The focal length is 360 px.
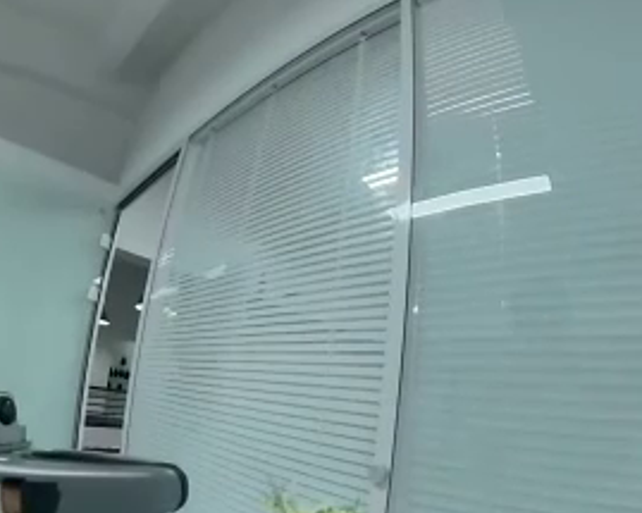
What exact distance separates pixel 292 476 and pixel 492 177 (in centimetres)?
68.6

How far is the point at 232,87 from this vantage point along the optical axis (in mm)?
1524

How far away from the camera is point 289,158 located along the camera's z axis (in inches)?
42.56

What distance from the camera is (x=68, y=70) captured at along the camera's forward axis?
2246 millimetres

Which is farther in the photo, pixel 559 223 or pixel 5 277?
pixel 5 277

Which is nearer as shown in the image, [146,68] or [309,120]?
[309,120]

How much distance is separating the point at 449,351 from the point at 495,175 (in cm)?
32.6

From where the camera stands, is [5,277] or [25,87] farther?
[25,87]

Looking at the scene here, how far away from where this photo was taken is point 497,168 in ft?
2.061

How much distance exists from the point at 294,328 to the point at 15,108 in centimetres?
249.8

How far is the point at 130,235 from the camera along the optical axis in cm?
229.3

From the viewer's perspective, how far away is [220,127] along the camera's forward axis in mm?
1549

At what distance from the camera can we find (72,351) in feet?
6.028

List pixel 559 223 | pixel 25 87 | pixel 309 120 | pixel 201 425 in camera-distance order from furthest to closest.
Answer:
pixel 25 87
pixel 309 120
pixel 201 425
pixel 559 223

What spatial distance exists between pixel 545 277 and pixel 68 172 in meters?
2.557

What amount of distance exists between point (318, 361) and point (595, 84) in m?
0.743

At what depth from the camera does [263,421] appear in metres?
0.741

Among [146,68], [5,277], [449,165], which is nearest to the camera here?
[449,165]

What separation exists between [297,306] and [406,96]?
55.8cm

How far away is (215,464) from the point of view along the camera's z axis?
2.568ft

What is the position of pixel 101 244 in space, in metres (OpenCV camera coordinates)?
(-1.390, -0.133, 2.138)

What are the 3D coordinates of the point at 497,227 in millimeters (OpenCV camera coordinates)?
(293, -57, 585)

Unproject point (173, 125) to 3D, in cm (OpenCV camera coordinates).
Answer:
(-77.6, -73.0, 189.7)
